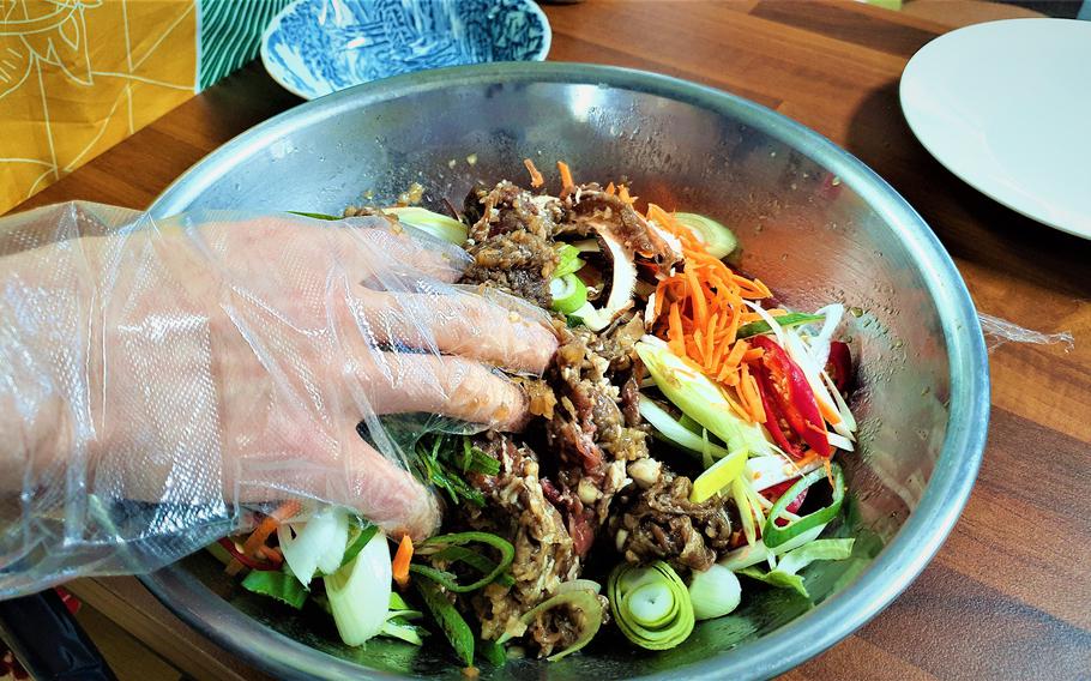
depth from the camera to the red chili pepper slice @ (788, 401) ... 422 millimeters
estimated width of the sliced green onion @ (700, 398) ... 16 millimeters
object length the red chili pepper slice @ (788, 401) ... 55 millimeters
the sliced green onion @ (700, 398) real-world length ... 69 millimeters
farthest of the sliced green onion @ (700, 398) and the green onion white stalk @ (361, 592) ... the sliced green onion
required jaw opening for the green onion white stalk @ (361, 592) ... 24 millimeters
